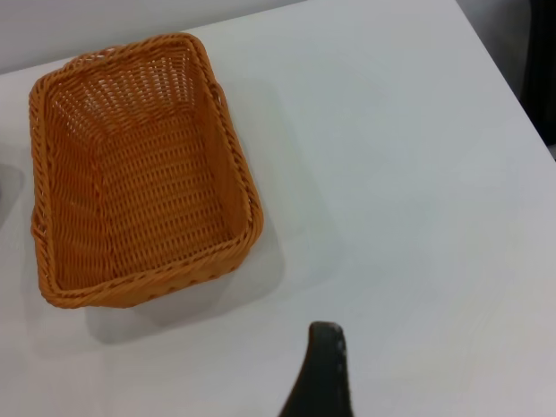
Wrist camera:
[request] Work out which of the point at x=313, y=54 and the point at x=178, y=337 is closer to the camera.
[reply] the point at x=178, y=337
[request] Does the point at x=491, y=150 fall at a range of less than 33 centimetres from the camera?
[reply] no
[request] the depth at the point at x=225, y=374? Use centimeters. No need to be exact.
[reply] 49 centimetres
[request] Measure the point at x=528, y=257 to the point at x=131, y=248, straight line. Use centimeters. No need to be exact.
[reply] 39 centimetres
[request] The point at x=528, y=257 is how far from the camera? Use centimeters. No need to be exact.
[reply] 51 centimetres
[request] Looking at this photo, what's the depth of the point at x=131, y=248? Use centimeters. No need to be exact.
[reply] 57 centimetres
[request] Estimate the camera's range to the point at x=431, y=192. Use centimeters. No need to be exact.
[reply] 56 centimetres
